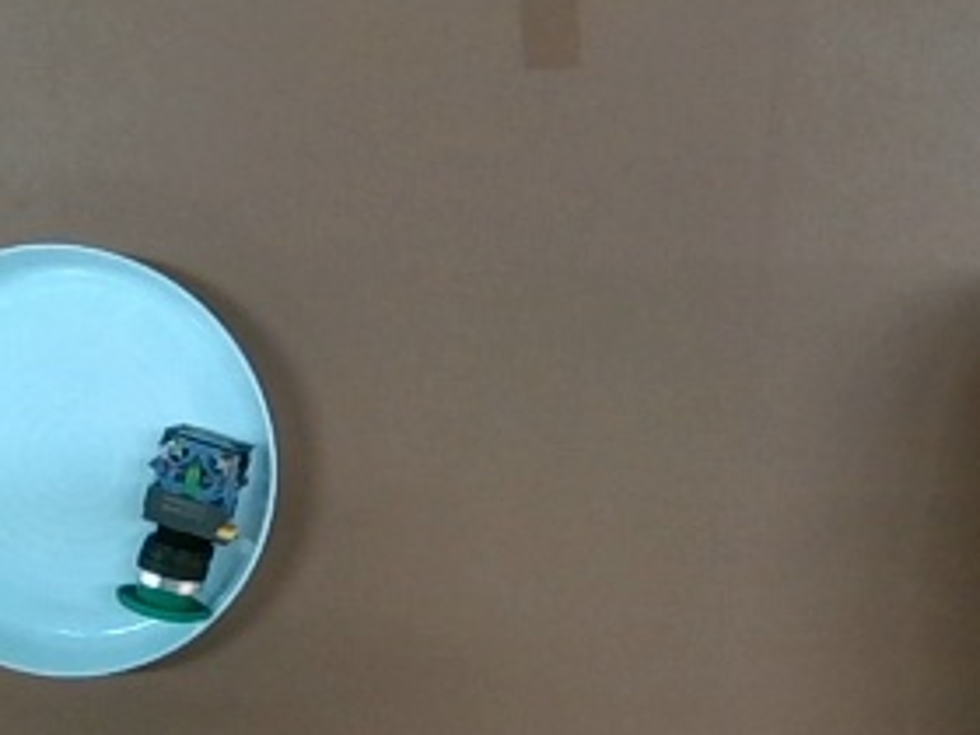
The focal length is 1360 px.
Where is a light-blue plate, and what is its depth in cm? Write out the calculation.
Location: (15, 397)
Endpoints: (59, 246), (59, 673)
Size in the image = 673 - 246 = 427 px
Real size ~ 18.3 cm
Depth = focal length * real size / size in the image = 1360 * 18.3 / 427 = 58.3 cm
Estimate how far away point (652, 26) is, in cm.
56.2
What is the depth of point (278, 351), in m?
0.58
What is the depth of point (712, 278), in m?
0.57
